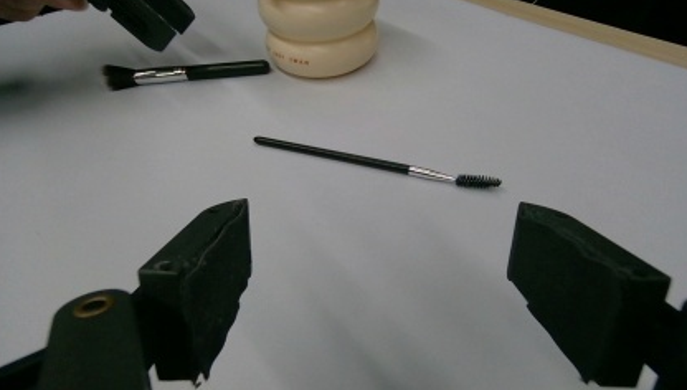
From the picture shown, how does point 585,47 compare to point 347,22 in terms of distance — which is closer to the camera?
point 347,22

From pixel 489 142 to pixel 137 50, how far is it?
14.23 inches

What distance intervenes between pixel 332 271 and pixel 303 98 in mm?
165

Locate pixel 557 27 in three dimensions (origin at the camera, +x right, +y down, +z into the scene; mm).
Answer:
(246, -193, 409)

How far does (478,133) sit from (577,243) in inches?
7.62

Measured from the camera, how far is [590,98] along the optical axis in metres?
0.278

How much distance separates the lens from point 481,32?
0.360 meters

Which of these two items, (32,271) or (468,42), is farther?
(468,42)

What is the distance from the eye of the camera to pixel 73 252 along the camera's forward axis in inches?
8.25

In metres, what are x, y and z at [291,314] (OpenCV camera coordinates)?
(-0.026, 0.059, 0.176)

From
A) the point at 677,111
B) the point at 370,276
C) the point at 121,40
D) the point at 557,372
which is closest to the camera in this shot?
the point at 557,372

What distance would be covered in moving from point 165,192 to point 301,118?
4.39 inches

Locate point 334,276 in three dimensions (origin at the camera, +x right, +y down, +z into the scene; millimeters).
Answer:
(-5, 43, 188)

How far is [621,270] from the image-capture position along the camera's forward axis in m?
0.067

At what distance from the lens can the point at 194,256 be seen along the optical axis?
0.229ft

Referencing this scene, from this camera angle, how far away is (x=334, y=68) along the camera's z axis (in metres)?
0.301

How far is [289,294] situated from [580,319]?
0.443ft

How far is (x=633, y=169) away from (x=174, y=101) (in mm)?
346

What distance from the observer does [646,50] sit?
0.363 meters

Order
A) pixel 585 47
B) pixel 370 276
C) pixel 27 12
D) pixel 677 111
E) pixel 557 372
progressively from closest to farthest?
pixel 557 372
pixel 370 276
pixel 677 111
pixel 27 12
pixel 585 47

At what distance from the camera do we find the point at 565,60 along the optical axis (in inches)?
12.48

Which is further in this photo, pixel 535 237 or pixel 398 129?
pixel 398 129

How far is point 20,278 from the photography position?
0.655ft
